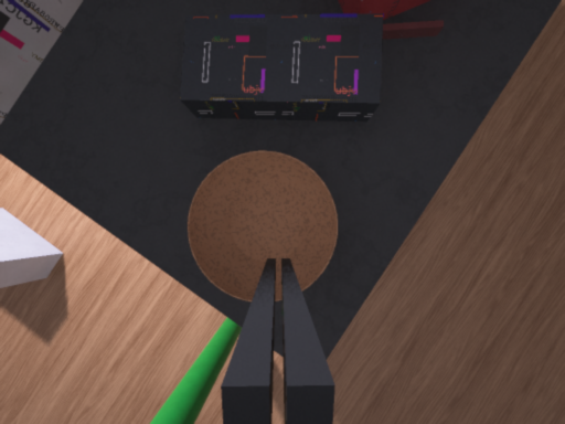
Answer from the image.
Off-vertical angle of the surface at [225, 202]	46 deg
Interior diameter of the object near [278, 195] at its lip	168mm
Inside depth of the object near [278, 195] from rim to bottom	51mm
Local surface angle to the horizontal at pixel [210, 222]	51 deg
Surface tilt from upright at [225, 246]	47 deg
